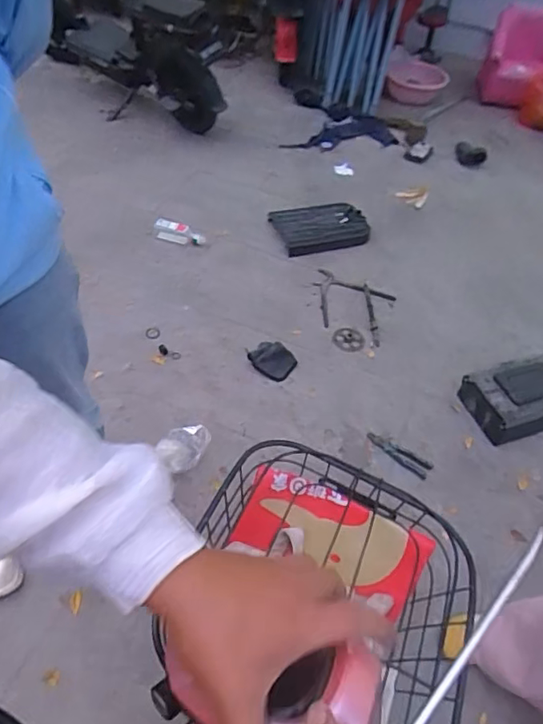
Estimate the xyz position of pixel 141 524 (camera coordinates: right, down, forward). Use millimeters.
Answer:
(-73, 91, 311)

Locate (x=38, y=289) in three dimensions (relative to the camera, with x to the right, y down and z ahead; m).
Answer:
(-0.324, -0.101, 0.767)

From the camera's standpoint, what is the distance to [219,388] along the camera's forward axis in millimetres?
1737

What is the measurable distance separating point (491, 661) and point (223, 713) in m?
1.072

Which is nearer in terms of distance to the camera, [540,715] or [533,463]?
[540,715]

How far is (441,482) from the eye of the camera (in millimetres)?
1601

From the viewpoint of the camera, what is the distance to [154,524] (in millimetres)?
317

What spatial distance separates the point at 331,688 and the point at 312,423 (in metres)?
1.347

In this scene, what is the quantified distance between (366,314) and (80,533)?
5.967 feet

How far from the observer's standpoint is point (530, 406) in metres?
1.680

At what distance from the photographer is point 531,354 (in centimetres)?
194.6

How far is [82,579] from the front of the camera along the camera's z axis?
1.022 feet

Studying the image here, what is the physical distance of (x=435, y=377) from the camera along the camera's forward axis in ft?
5.870

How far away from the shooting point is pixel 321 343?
1.916 m

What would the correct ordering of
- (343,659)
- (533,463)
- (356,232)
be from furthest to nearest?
(356,232) → (533,463) → (343,659)

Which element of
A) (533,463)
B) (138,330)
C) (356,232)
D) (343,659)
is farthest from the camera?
(356,232)

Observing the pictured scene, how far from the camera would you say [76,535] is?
0.971 ft

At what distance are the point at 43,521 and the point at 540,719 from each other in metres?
1.259

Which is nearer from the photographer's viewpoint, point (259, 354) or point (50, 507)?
point (50, 507)

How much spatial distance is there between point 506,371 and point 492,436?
21.3 cm

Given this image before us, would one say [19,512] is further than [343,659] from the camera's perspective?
No

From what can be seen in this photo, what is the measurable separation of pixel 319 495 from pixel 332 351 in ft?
3.834

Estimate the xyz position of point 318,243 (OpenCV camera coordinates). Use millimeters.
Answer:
(195, -490, 2297)
